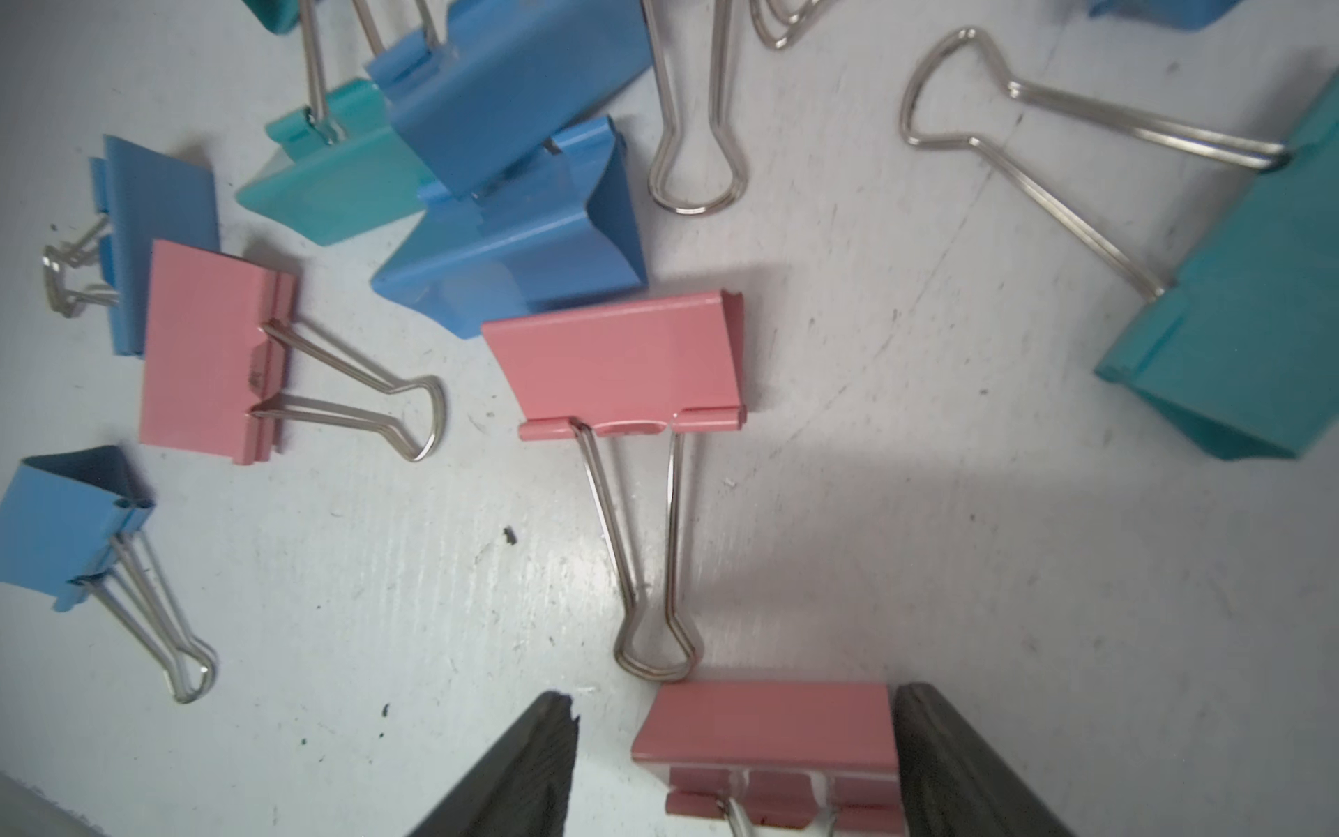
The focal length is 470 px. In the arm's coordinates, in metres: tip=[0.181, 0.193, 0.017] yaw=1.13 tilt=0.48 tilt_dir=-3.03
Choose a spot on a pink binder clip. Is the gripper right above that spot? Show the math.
Pink binder clip: at (220, 338)
Going straight down, the gripper lands at: (727, 695)
Error right in the image: about -0.125 m
Error up in the image: about 0.071 m
Image right, in the arm's axes = (cos(yaw), sin(yaw)) = (cos(1.13), sin(1.13)) = (0.427, 0.904)
Image up, in the arm's axes = (-sin(yaw), cos(yaw)) = (-0.904, 0.427)
Move = error right * image right + error up * image up = -0.125 * (0.427, 0.904) + 0.071 * (-0.904, 0.427) = (-0.118, -0.083) m
Target = tip + move = (0.181, 0.193) + (-0.118, -0.083) = (0.063, 0.110) m
Length of the move = sqrt((-0.118)^2 + (-0.083)^2) = 0.144 m
Lined up (within 0.02 m)? 0.144 >= 0.02, so no
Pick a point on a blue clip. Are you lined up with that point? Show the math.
Blue clip: at (532, 248)
Going straight down, the gripper lands at: (727, 695)
Error right in the image: about -0.032 m
Error up in the image: about 0.082 m
Image right, in the arm's axes = (cos(yaw), sin(yaw)) = (cos(1.13), sin(1.13)) = (0.427, 0.904)
Image up, in the arm's axes = (-sin(yaw), cos(yaw)) = (-0.904, 0.427)
Move = error right * image right + error up * image up = -0.032 * (0.427, 0.904) + 0.082 * (-0.904, 0.427) = (-0.088, 0.006) m
Target = tip + move = (0.181, 0.193) + (-0.088, 0.006) = (0.093, 0.199) m
Length of the move = sqrt((-0.088)^2 + 0.006^2) = 0.088 m
Lined up (within 0.02 m)? 0.088 >= 0.02, so no
